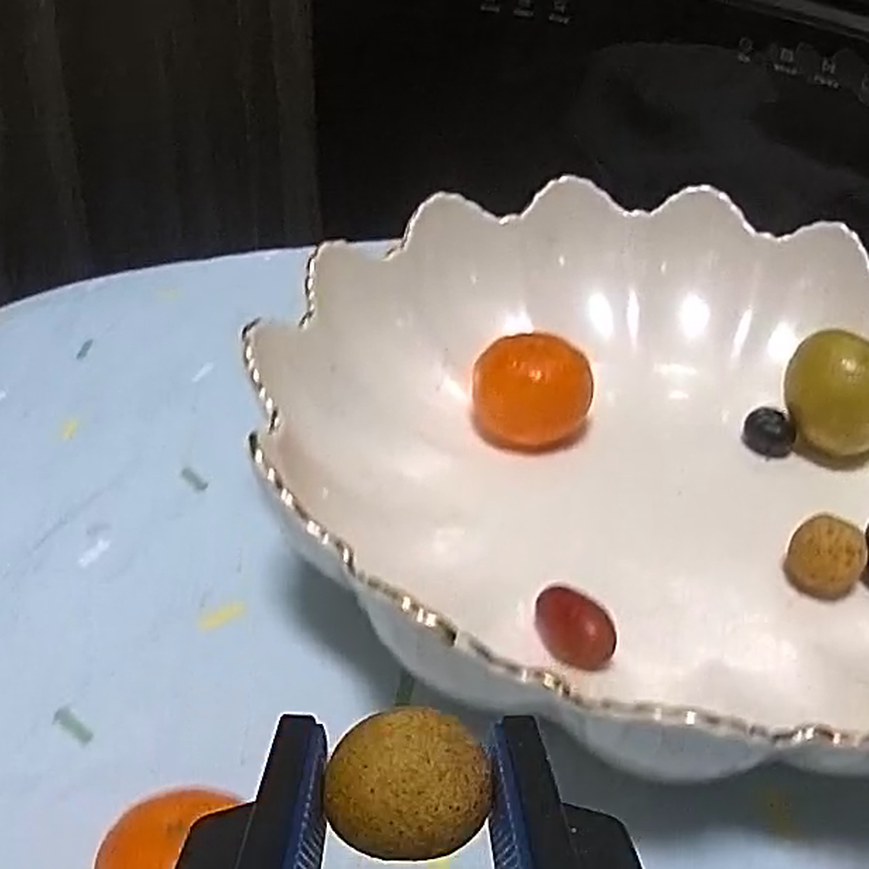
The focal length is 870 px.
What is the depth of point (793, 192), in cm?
49.5
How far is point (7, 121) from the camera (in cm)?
50.4
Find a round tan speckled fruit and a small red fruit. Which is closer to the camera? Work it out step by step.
Round tan speckled fruit: at (407, 782), depth ≈ 10.9 cm
Small red fruit: at (575, 626), depth ≈ 24.1 cm
Comparison: 10.9 < 24.1
Closer to the camera: round tan speckled fruit
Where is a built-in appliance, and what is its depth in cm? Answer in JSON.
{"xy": [713, 83], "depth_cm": 48.2}
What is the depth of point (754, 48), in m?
0.450
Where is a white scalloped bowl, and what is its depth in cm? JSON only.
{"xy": [358, 297], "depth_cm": 31.6}
